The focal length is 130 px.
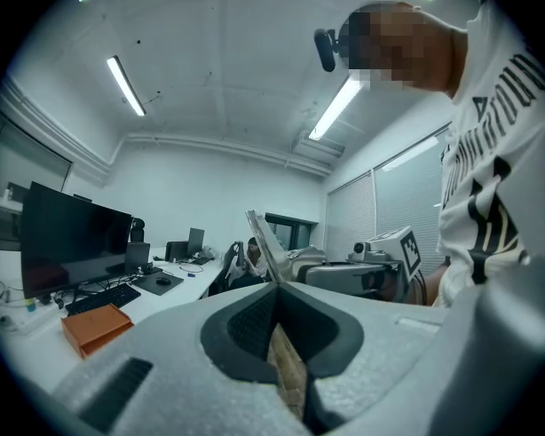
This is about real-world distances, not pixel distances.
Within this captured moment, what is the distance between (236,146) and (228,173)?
1.937 ft

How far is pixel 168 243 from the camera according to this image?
133.8 cm

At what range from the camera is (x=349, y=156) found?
2.15m

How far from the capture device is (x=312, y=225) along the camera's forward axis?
309.3cm

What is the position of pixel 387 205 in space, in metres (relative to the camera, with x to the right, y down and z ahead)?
(1.385, -0.151, 1.307)

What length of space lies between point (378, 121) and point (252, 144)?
226.5cm

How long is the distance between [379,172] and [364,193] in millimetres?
368

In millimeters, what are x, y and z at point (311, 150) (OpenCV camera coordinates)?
(797, -1382, 2496)

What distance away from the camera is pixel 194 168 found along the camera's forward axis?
8.340 ft

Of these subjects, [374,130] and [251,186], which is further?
[251,186]

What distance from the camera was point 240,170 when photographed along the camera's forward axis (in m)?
2.72

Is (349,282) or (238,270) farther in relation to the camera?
(238,270)

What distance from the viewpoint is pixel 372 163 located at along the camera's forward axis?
1.60 meters

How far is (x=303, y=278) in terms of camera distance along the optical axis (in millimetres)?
143

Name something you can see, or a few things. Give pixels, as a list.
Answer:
- strip lights [125,84]

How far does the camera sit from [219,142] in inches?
91.20

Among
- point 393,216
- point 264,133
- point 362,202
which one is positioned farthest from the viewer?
point 264,133

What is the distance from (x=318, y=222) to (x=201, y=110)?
3478 millimetres
